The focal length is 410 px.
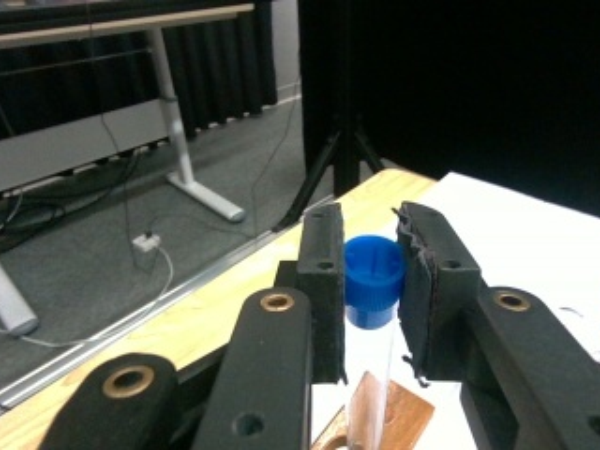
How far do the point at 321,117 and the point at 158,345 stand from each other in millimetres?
1222

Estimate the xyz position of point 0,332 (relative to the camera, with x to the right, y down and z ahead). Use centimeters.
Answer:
(-81.9, 29.7, 117.4)

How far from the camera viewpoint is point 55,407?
0.314m

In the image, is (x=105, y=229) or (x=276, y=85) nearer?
(x=105, y=229)

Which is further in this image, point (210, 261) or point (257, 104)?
point (257, 104)

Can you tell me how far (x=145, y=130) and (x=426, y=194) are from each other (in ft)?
4.399

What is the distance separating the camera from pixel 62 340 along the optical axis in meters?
1.141

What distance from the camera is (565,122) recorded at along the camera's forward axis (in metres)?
0.888

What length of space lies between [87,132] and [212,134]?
2.927 feet

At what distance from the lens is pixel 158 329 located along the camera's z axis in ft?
1.211

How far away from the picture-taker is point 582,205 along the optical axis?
3.052 ft

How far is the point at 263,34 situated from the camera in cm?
224.8

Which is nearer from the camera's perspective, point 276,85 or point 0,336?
point 0,336

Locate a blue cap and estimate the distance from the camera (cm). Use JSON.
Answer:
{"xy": [372, 272], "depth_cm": 9.1}

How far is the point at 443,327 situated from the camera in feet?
0.248

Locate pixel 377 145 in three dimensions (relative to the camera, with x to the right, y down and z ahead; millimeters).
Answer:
(282, -287, 1446)

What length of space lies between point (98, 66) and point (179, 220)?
746 mm

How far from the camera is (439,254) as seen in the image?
0.075 m

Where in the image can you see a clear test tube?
[383,374]
